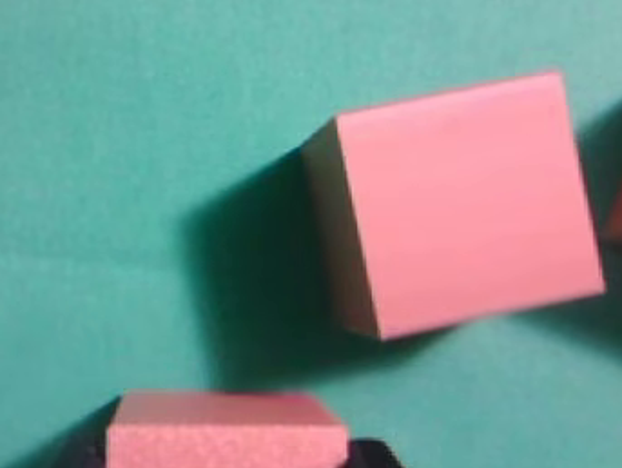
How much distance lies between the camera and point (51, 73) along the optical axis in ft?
0.47

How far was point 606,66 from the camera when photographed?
0.514 feet

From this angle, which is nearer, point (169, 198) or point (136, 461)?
point (136, 461)

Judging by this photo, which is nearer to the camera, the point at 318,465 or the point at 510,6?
the point at 318,465

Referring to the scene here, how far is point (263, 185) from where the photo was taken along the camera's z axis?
148mm

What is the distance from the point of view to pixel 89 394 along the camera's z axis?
0.467 feet

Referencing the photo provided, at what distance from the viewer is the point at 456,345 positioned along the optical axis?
5.94 inches

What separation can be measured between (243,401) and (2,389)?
40 mm

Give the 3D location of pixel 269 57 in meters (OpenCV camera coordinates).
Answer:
(-0.007, -0.030, 0.149)

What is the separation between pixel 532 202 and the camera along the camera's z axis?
0.403 feet

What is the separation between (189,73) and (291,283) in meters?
0.04

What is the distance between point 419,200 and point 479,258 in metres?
0.01

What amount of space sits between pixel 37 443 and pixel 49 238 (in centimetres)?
3.3

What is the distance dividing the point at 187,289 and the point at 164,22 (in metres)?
0.04

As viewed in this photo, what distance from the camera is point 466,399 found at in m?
0.15

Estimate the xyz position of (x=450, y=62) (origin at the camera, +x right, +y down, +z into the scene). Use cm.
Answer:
(2.3, -2.9, 15.3)

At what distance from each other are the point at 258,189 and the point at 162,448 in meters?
0.05

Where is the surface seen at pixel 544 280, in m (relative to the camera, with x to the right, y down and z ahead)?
(0.031, 0.006, 0.123)

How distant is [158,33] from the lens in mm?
146

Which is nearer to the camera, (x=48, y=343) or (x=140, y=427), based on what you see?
(x=140, y=427)

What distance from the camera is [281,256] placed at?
14.8 cm
